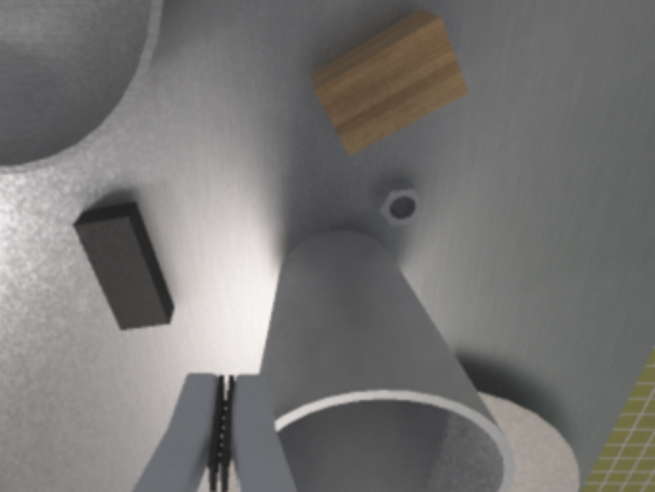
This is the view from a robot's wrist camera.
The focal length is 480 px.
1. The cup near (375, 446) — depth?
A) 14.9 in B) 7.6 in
B
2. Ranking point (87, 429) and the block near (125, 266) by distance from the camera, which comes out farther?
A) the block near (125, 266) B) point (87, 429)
B
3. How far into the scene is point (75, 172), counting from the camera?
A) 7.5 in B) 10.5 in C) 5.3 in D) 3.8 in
A
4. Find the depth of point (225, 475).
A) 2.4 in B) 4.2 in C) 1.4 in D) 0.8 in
B
